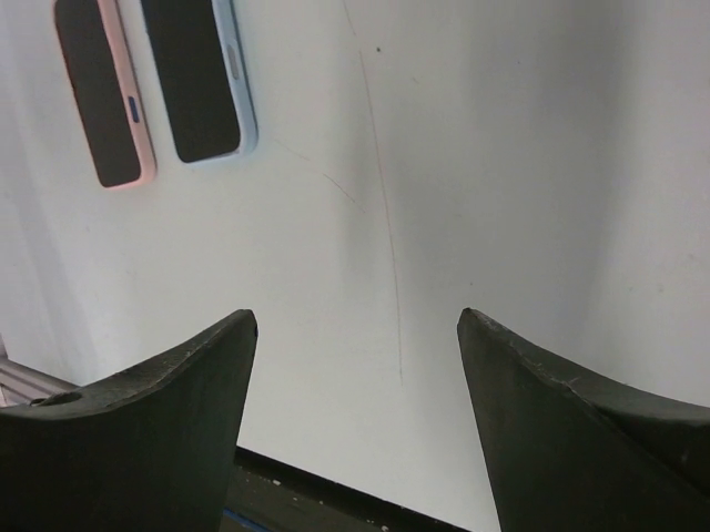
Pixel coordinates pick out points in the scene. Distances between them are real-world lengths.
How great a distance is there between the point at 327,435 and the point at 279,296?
0.108 meters

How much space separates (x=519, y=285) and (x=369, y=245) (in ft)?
0.281

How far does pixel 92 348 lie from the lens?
0.488m

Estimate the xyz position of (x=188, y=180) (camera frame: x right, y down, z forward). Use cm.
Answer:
(-12.7, -6.3, 32.6)

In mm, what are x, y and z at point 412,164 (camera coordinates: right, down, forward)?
(28, -51, 226)

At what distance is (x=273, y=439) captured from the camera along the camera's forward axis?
352 millimetres

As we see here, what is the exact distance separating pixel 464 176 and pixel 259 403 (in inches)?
9.67

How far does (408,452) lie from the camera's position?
0.918ft

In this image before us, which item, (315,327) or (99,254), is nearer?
(315,327)

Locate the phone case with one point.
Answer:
(244, 100)

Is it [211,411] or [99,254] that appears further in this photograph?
[99,254]

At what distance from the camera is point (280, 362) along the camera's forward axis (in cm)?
32.3

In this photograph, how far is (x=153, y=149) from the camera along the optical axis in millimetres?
339

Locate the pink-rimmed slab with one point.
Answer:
(102,89)

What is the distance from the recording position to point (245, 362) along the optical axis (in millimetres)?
138

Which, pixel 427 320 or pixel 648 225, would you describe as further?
pixel 427 320

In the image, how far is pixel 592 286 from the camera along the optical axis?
0.640 feet

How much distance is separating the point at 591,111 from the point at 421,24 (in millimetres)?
88

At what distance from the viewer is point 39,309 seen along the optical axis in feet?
1.785
